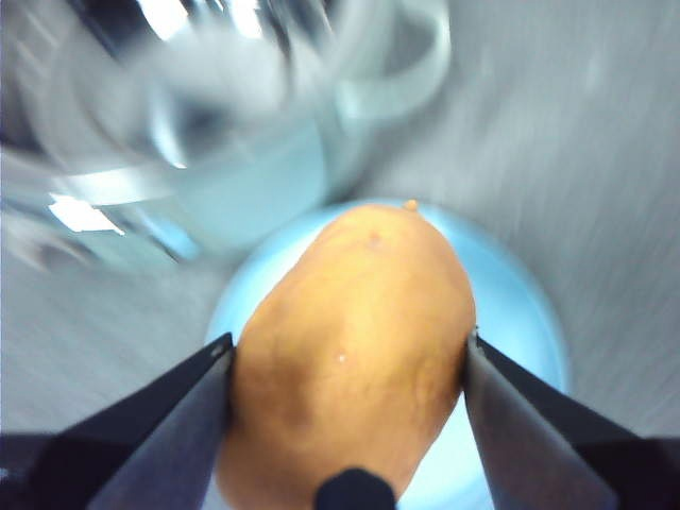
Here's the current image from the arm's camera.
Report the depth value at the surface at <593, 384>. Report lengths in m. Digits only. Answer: 0.271
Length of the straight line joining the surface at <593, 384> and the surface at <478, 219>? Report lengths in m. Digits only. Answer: 0.113
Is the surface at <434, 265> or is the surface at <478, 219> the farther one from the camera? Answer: surface at <478, 219>
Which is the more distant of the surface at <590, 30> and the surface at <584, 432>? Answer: surface at <590, 30>
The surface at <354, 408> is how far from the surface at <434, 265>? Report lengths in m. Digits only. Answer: 0.044
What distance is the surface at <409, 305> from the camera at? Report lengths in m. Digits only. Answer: 0.110
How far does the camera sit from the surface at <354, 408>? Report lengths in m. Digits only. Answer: 0.098
